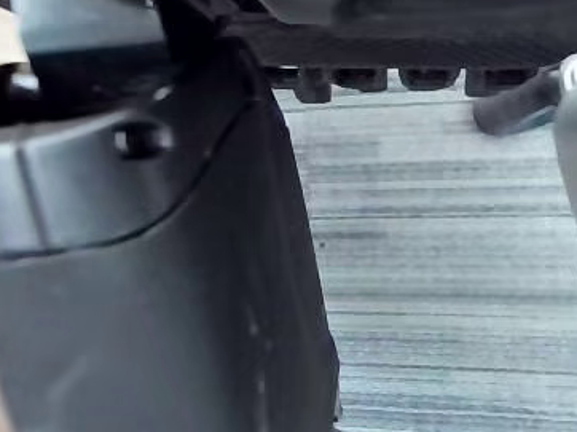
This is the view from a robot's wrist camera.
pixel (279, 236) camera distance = 7.3 cm
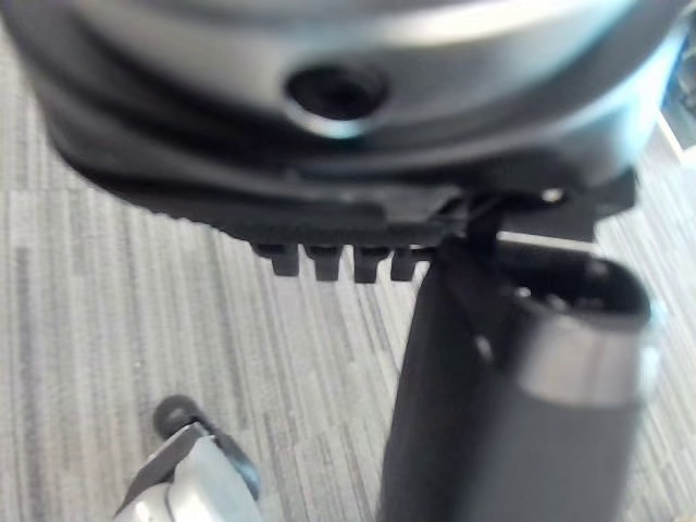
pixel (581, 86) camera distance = 4.3 cm
